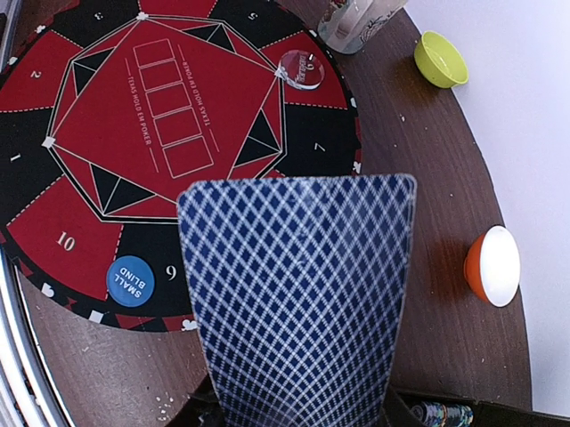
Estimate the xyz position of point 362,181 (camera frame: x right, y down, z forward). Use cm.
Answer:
(1.6, -0.6, 6.4)

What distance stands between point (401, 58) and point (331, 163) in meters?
0.273

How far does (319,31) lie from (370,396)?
0.457 metres

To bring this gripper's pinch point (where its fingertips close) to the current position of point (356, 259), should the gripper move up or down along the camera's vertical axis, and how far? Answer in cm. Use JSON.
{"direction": "up", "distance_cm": 4.4}

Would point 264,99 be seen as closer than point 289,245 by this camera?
No

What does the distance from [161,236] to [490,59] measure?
1.890 ft

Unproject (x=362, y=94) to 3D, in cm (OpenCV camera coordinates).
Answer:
(10.3, -16.5, 39.9)

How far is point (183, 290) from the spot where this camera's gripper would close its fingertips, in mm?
207

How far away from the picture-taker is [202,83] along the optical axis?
320 mm

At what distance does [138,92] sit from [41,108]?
122 millimetres

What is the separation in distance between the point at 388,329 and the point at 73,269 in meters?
0.289

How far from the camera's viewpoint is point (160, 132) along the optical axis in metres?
0.294

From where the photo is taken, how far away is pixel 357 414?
0.068 m

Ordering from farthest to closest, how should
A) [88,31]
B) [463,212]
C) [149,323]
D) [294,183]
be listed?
[463,212] > [88,31] > [149,323] > [294,183]

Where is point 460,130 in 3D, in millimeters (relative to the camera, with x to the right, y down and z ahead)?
(305, -144, 466)

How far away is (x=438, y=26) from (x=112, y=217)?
2.067ft

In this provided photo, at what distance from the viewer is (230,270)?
6.4 centimetres

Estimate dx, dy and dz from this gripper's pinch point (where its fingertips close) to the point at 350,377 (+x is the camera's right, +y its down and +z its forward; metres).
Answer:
(0.014, -0.012, -0.023)

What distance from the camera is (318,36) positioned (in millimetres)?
396

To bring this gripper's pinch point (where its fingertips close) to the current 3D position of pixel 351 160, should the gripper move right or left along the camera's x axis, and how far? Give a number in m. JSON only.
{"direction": "right", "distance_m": 0.075}

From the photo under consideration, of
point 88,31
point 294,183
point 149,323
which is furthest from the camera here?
point 88,31

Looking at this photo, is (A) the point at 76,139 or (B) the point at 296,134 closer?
(A) the point at 76,139

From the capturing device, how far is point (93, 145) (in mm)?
266

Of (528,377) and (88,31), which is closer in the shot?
(88,31)

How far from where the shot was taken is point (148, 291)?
0.257 m

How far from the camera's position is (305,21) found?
1.307ft

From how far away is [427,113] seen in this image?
1.449 ft
